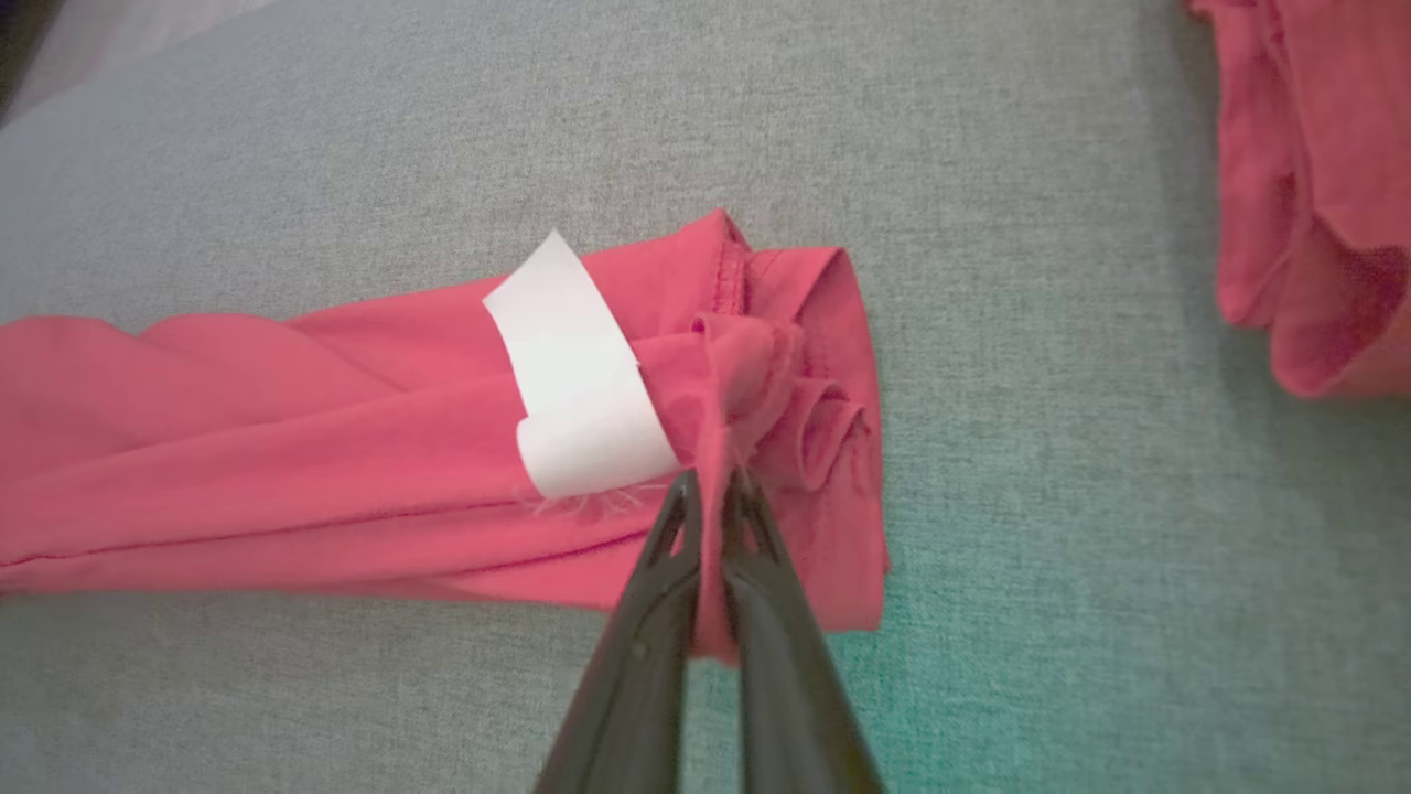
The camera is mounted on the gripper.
Prompt: What does the label measure across?
A: 1.3 cm
B: 5.3 cm
C: 2.6 cm
Response: C: 2.6 cm

Prompt: Give me the range from the camera to the label.
A: 7.0 cm
B: 11.6 cm
Response: B: 11.6 cm

